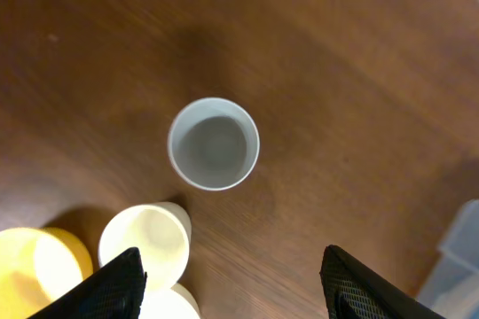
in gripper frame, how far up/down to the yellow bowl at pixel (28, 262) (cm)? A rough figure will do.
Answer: Shift 18 cm down.
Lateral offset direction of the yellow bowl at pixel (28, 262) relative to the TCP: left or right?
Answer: That's left.
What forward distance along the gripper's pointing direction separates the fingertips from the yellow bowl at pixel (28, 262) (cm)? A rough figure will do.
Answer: About 17 cm along the axis.
